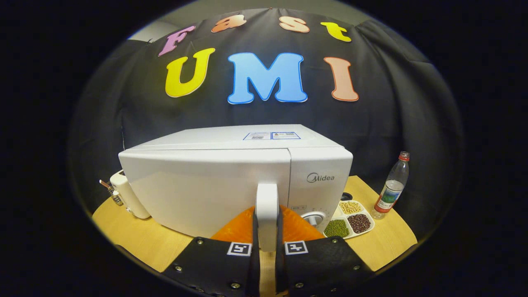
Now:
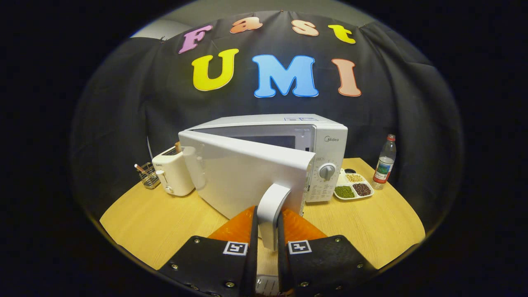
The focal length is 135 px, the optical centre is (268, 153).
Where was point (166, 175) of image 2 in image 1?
[122, 196]
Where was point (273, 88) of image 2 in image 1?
[251, 92]
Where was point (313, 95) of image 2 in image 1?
[301, 100]
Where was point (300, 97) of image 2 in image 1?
[285, 103]
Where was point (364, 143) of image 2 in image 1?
[362, 158]
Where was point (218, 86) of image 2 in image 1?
[188, 91]
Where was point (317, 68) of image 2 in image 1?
[306, 67]
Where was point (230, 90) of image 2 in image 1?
[202, 95]
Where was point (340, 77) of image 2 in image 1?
[334, 78]
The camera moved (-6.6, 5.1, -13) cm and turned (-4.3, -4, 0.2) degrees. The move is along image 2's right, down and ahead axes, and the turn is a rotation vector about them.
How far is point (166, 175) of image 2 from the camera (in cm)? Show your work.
In image 1: (122, 196)
Lens distortion: too large to triangulate
Depth by eye ≈ 34.8 cm
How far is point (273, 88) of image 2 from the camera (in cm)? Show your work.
In image 1: (251, 92)
Lens distortion: too large to triangulate
Depth by eye ≈ 62.7 cm
